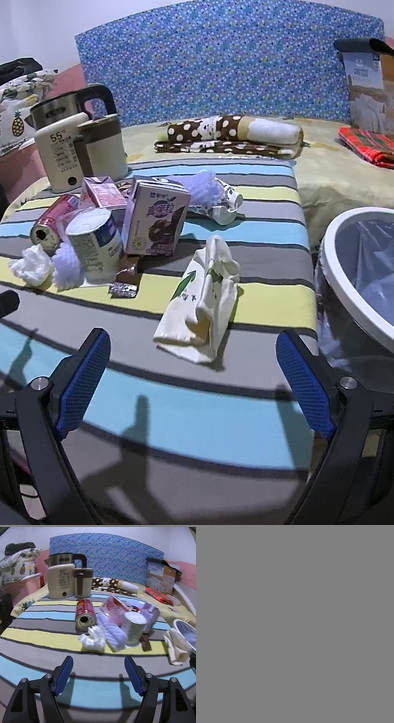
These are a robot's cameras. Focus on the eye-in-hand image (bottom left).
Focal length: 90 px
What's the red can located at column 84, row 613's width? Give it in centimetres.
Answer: Something like 4.6 centimetres.
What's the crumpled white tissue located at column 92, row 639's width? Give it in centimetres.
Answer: Something like 4.6 centimetres.
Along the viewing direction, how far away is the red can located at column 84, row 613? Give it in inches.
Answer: 7.6 inches, roughly.
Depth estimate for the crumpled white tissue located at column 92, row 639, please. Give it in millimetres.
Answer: I'd estimate 161 millimetres.
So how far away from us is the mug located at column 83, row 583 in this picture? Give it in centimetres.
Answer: I'd say 33.9 centimetres.
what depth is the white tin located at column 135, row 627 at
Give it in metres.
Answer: Depth: 0.168 metres.
